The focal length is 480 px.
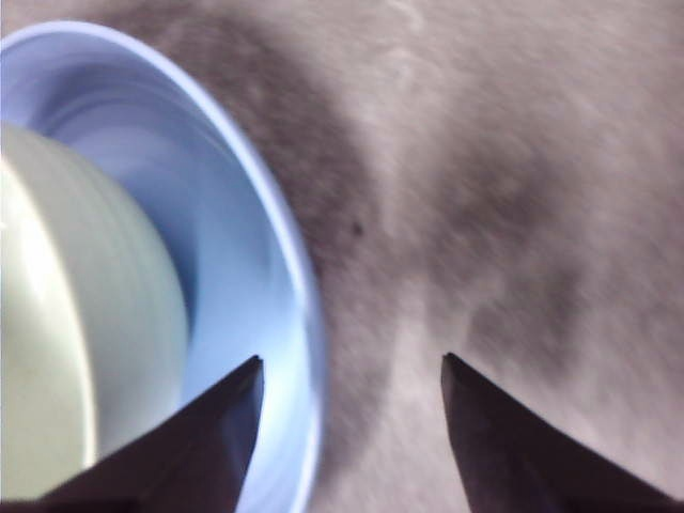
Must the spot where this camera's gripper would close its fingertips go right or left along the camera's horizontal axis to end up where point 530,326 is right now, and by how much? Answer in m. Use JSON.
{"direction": "right", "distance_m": 0.044}

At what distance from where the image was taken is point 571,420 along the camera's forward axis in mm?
120

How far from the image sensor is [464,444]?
0.338 ft

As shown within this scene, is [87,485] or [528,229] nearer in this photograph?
[87,485]

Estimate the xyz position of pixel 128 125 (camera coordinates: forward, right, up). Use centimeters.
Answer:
(17.2, -7.9, 4.6)

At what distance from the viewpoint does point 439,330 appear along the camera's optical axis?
132 millimetres

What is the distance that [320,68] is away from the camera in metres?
0.14

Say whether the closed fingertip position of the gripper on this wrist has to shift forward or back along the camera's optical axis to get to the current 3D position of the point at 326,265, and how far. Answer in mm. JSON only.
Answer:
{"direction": "forward", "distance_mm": 22}

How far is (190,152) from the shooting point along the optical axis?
0.16m

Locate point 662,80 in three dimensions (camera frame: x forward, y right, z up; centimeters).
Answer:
(10.2, 6.6, 3.7)

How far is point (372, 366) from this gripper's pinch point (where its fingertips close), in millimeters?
21

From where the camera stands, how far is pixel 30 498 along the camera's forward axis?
158mm

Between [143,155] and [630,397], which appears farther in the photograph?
[143,155]

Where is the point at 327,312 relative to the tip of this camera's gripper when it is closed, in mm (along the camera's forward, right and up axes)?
(24, -8, 12)

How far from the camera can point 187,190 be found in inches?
6.45

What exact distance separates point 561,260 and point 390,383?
0.06 m

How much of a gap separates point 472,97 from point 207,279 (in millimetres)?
101

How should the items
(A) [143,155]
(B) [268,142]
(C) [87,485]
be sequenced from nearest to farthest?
(C) [87,485]
(B) [268,142]
(A) [143,155]

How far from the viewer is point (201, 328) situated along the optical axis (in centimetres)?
16.7

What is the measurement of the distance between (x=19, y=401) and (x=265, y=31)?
6.39 inches

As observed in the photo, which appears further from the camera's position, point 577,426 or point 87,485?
point 577,426

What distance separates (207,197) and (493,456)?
0.385 feet

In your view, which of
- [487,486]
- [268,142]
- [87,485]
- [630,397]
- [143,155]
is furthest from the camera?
[143,155]

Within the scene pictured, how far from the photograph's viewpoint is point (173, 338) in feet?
0.45

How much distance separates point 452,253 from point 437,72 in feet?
0.15

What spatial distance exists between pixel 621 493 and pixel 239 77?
0.14m

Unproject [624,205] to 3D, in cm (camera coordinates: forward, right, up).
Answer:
(10.8, 6.1, 1.1)
